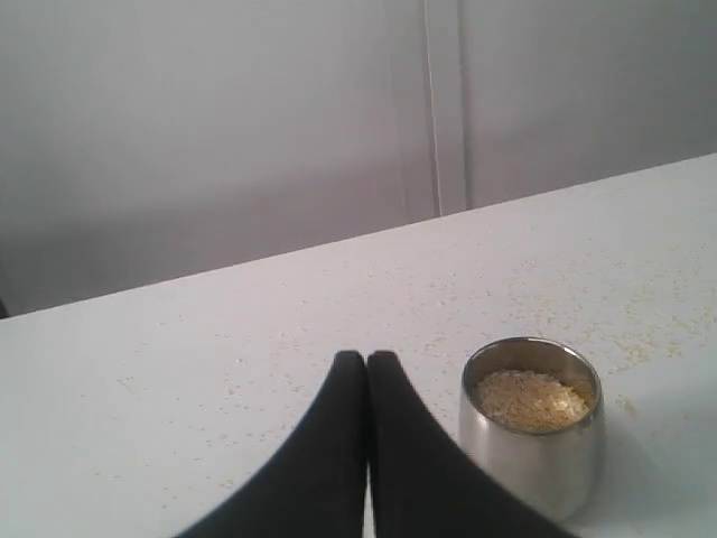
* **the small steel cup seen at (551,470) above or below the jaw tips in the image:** below
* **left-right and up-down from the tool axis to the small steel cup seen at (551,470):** right by 3.5 in; down by 4.6 in
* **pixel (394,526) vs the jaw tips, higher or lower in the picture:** lower
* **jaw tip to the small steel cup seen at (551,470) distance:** 7.1 in
